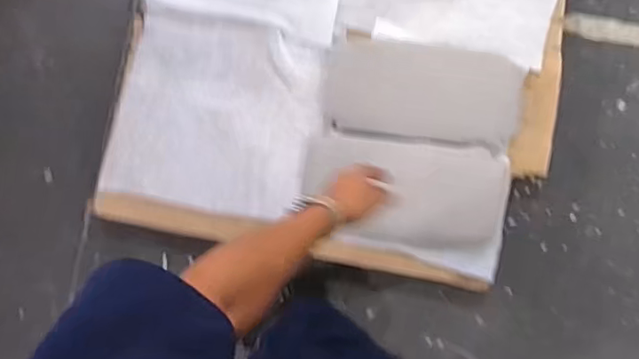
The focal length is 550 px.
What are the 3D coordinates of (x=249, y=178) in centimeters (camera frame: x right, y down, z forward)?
(-17.5, -0.3, 138.8)

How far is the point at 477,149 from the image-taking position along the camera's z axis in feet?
4.170

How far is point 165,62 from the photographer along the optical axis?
4.658 feet

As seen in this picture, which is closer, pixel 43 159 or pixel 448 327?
pixel 448 327

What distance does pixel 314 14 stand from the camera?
1384 millimetres

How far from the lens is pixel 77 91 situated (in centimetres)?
158.2

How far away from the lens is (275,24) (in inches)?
55.15

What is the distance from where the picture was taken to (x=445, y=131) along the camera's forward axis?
4.485 ft

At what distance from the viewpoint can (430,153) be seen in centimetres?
129.0

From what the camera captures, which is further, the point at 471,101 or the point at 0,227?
the point at 0,227

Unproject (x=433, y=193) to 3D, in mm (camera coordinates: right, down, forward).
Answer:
(267, 32, 1295)

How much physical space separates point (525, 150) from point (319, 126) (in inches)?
19.76

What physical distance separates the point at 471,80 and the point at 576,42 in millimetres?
355

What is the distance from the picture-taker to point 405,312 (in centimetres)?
141.4

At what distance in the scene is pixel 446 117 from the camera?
4.511 ft

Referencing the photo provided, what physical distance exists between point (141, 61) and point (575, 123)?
1.139 meters

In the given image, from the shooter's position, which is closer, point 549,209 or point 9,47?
point 549,209

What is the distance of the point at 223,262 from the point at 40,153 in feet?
4.333

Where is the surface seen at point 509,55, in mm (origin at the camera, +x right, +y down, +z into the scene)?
(467, -304, 1357)

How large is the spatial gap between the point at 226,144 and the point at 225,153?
23 mm

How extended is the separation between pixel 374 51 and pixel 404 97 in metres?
0.137
